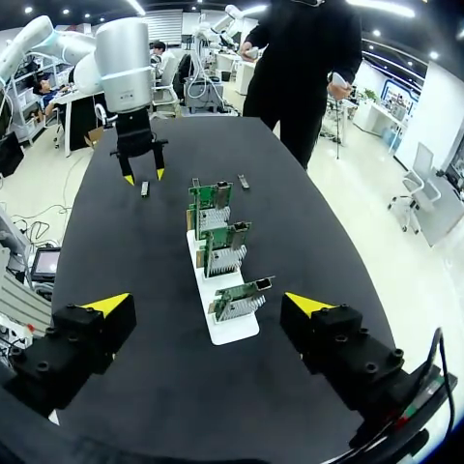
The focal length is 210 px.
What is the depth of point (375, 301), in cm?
31.9
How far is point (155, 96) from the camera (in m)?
2.099
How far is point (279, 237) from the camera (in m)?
0.419
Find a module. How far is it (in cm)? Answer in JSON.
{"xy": [236, 302], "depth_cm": 22.1}
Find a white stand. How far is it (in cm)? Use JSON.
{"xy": [224, 333], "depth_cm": 29.5}
